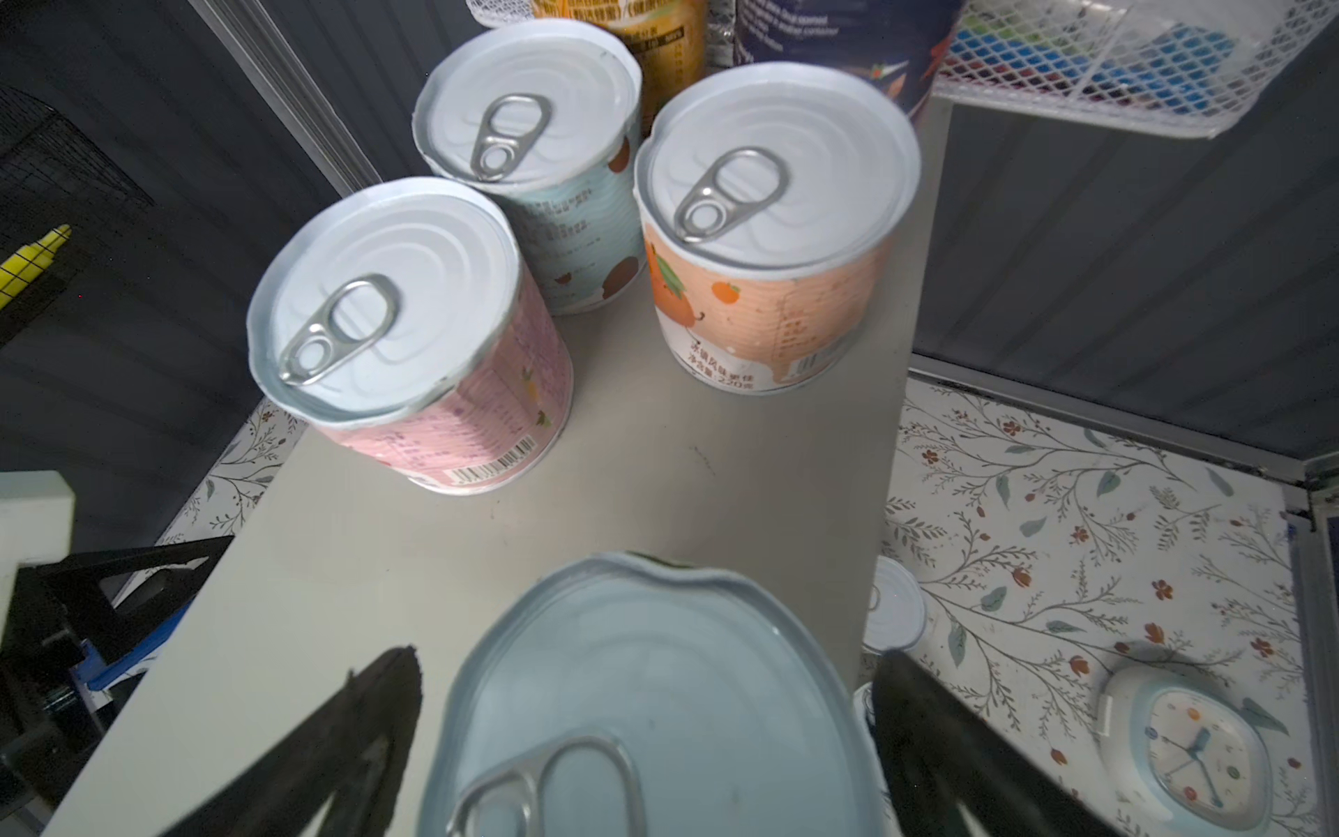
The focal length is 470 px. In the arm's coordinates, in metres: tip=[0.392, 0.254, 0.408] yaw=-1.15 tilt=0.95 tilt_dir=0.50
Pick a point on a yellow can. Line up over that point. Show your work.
Yellow can: pixel (662, 27)
Spot straight below the gripper: (658, 674)
Error right in the picture ≈ 0.010 m
Error up in the picture ≈ 0.205 m
Picture right, in the arm's axes = (cos(yaw), sin(yaw)) = (cos(-1.15), sin(-1.15)) = (0.408, -0.913)
Picture up, in the arm's axes = (-sin(yaw), cos(yaw)) = (0.913, 0.408)
Move = error right × picture right + error up × picture up = 0.010 × (0.408, -0.913) + 0.205 × (0.913, 0.408) = (0.191, 0.075) m
Target = tip + move = (0.392, 0.254) + (0.191, 0.075) = (0.583, 0.329) m
Distance to move = √(0.191² + 0.075²) = 0.205 m
Lined up to begin with (within 0.02 m)? 0.205 ≥ 0.02, so no
